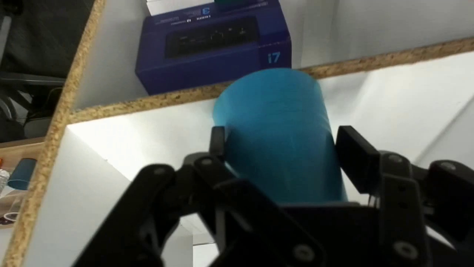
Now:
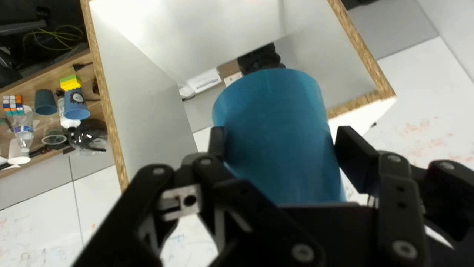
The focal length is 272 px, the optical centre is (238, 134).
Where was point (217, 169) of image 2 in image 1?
on the gripper
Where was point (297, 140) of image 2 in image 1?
moved
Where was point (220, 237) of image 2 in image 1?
on the gripper
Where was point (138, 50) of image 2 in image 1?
hidden
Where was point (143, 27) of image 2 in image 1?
[161, 163]
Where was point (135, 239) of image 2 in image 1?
on the gripper
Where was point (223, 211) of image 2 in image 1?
on the gripper
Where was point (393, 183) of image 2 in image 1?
on the gripper
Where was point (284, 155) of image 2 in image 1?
moved
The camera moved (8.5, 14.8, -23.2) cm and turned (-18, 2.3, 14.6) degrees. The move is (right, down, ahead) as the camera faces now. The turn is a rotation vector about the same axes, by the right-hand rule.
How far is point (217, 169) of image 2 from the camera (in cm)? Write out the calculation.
Same point in image 1: it moves with the camera, so can't triangulate
Estimated depth ≈ 11.1 cm
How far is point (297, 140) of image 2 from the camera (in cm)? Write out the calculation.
Same point in image 1: it moved, so can't triangulate
Estimated depth ≈ 14.3 cm
